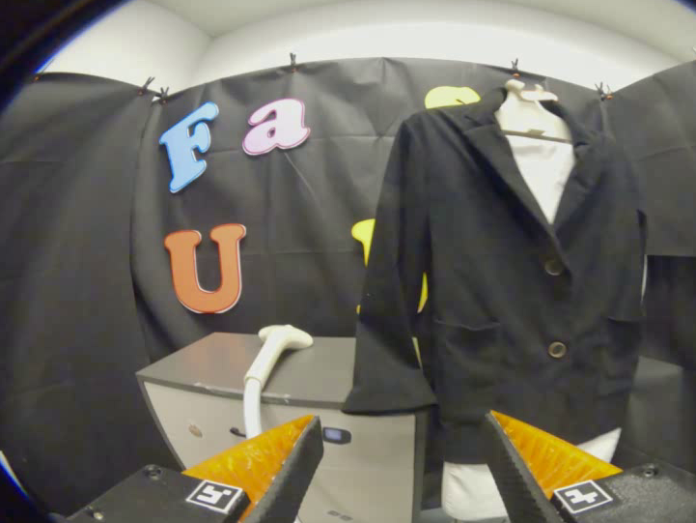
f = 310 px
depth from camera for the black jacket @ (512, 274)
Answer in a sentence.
From the lens, the black jacket @ (512, 274) is about 0.354 metres away.

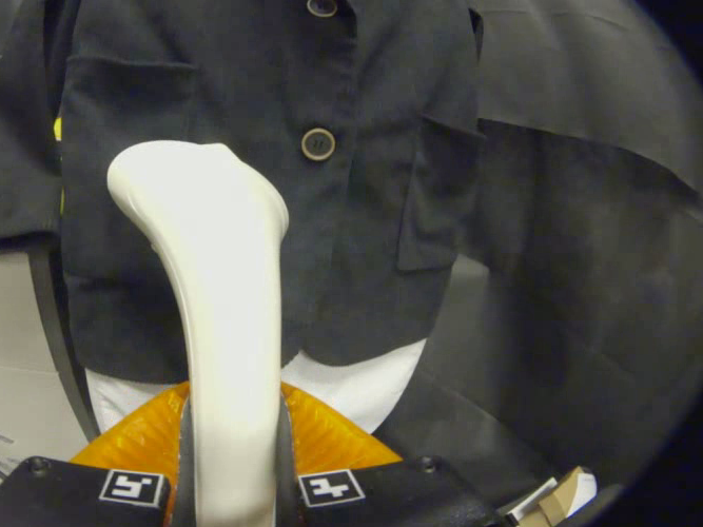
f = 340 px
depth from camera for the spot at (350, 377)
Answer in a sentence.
From the lens, the spot at (350, 377) is about 0.318 metres away.

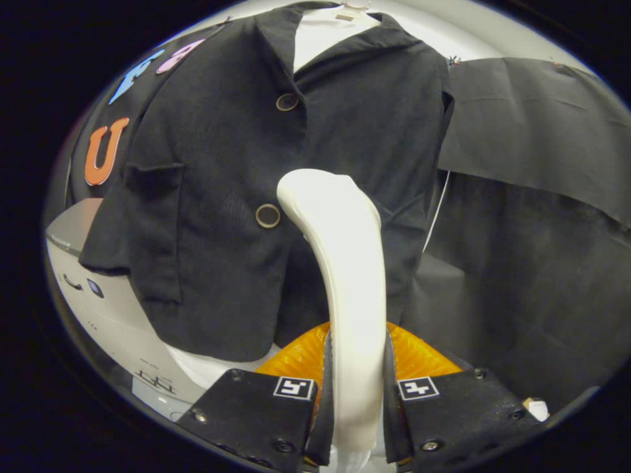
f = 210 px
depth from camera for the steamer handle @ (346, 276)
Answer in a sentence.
From the lens, the steamer handle @ (346, 276) is about 0.117 metres away.

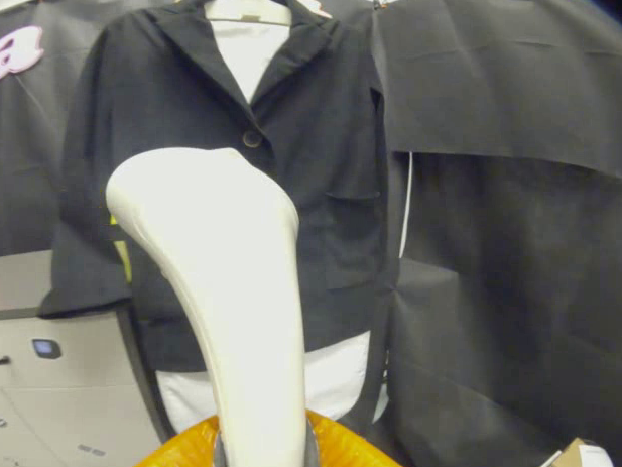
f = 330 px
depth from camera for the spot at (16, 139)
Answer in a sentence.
From the lens, the spot at (16, 139) is about 0.466 metres away.

